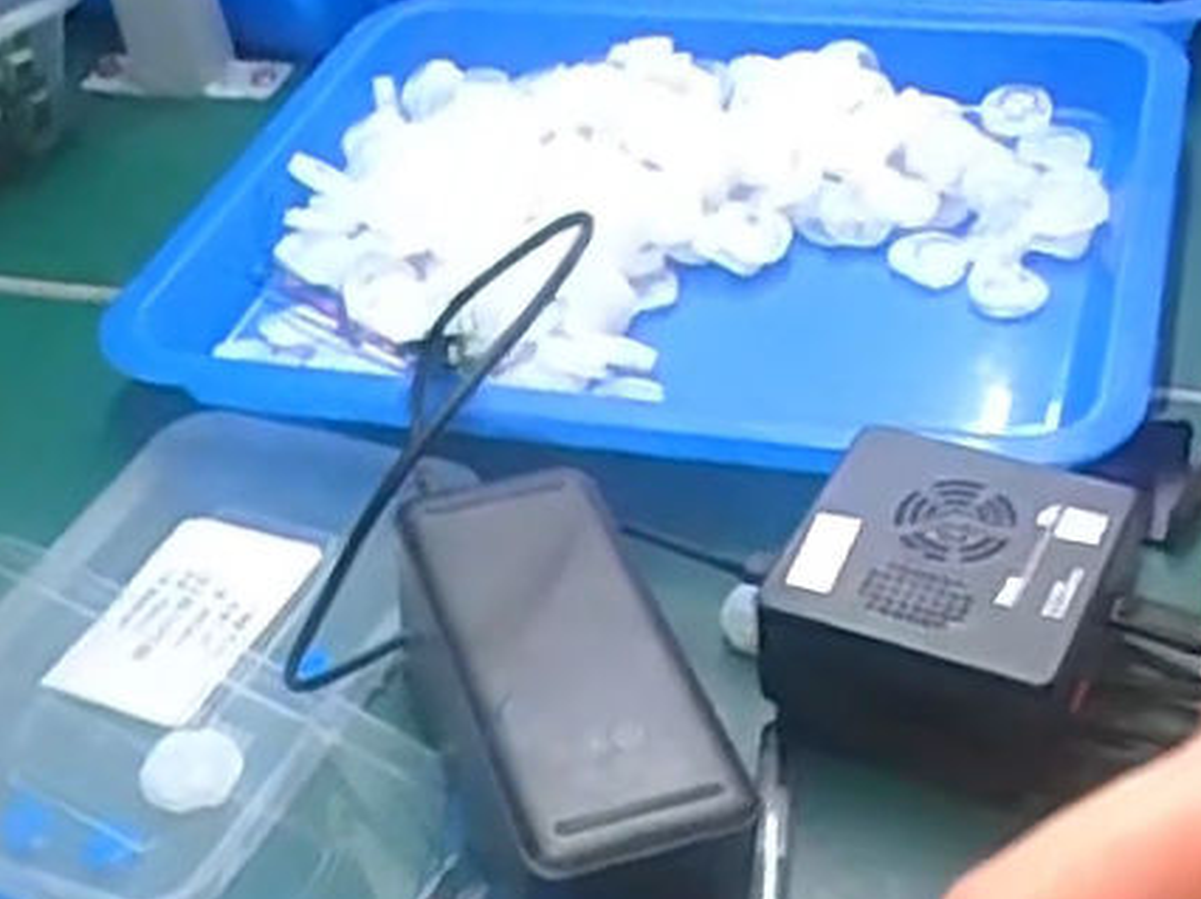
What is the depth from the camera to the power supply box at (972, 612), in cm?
43.4
